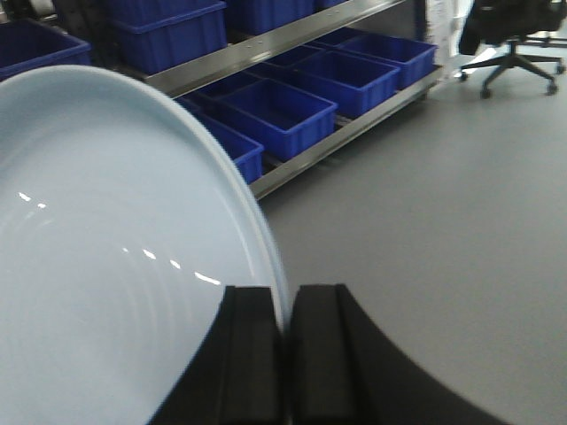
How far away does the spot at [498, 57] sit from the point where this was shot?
276.7 cm
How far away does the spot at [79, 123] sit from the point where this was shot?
16.6 cm
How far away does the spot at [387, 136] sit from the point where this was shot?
250.7 cm
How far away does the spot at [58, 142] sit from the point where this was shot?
16.9 cm
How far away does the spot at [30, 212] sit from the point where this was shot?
17.1 cm
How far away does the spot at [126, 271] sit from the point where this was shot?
16.1 cm
